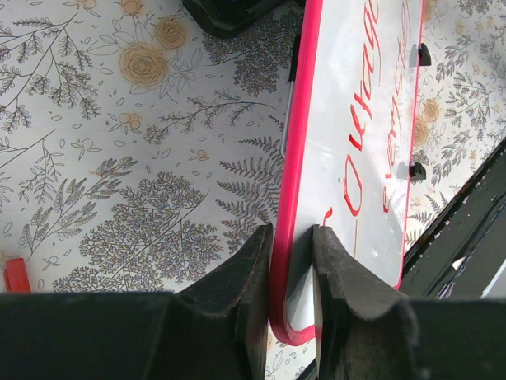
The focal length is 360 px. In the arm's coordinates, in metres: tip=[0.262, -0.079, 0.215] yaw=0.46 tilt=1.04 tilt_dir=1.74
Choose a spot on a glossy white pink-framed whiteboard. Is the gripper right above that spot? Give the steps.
Glossy white pink-framed whiteboard: pixel (344, 185)
Going straight down, the gripper lands at: (204, 229)
Offset right in the picture ≈ 0.035 m
Offset up in the picture ≈ 0.024 m
Picture right, in the arm's axes = (cos(yaw), sin(yaw)) = (cos(0.46), sin(0.46)) = (0.896, 0.444)
Picture up, in the arm's axes = (-sin(yaw), cos(yaw)) = (-0.444, 0.896)
Move = offset right * picture right + offset up * picture up = 0.035 * (0.896, 0.444) + 0.024 * (-0.444, 0.896) = (0.021, 0.037) m
New position = tip + move = (0.262, -0.079) + (0.021, 0.037) = (0.283, -0.042) m
Distance to move = sqrt(0.021^2 + 0.037^2) = 0.043 m
Lined up (within 0.02 m)? 0.043 >= 0.02, so no
